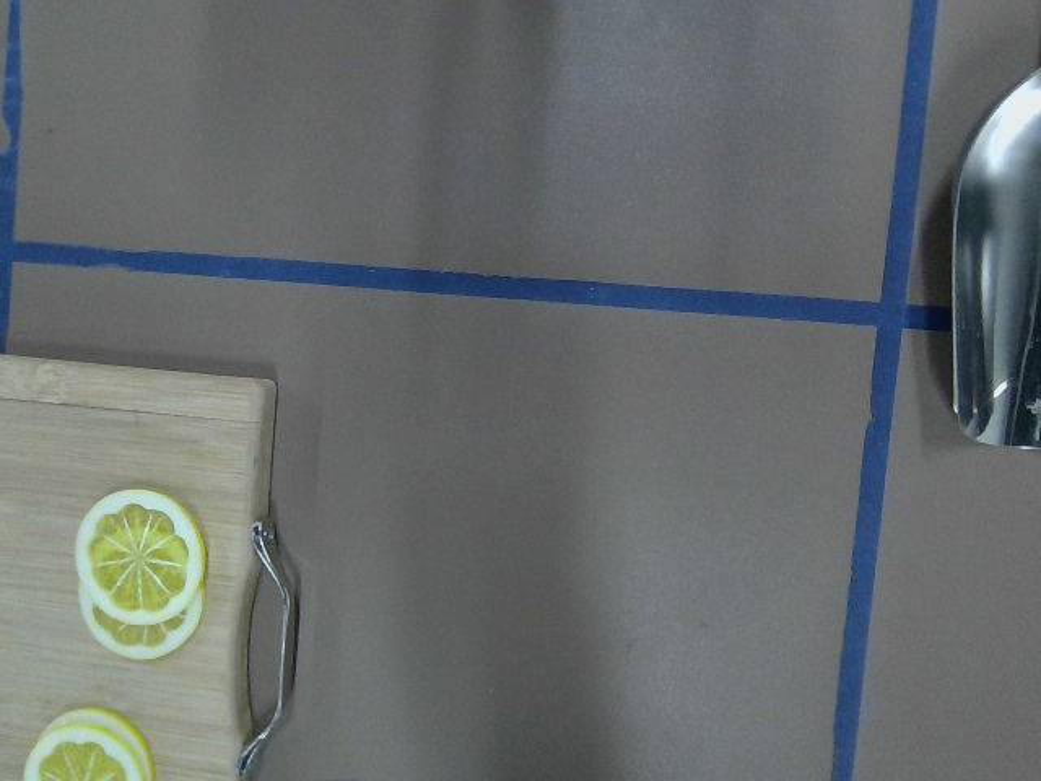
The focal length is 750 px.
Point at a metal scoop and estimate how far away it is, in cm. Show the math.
Pixel: (999, 311)
Edges: (996, 104), (996, 445)
Size in the image = 445 - 104 = 341 px
Actual size ≈ 13.1 cm
Distance = focal length · actual size / size in the image = 750 · 13.1 / 341 = 28.8 cm
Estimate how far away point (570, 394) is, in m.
0.327
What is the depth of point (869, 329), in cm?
31.2
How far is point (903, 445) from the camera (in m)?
0.313
